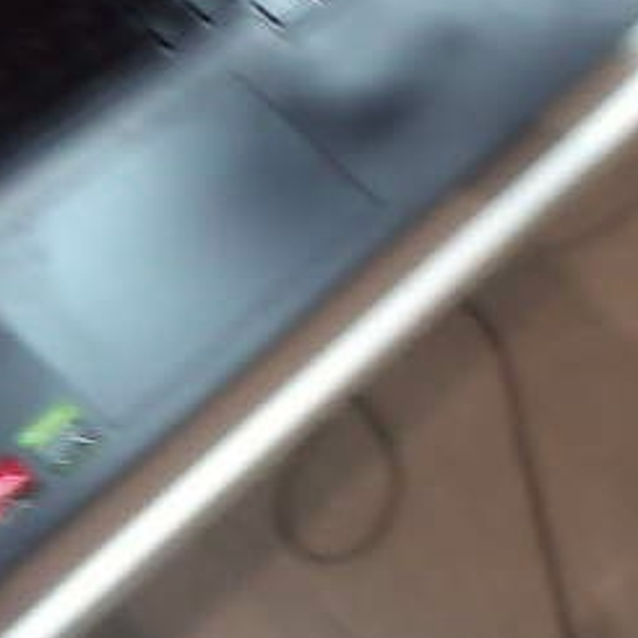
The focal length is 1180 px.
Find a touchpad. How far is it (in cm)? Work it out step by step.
Position in the image: (165, 269)
Endpoints: (51, 360), (298, 136)
Size in the image = sqrt((298 - 51)^2 + (360 - 136)^2) = 333 px
Actual size: about 11.7 cm
Depth = focal length * actual size / size in the image = 1180 * 11.7 / 333 = 41.5 cm
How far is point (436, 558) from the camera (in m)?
1.14
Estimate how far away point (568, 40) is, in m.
0.46
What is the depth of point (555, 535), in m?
1.18
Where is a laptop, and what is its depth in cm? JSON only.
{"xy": [14, 55], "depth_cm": 41.1}
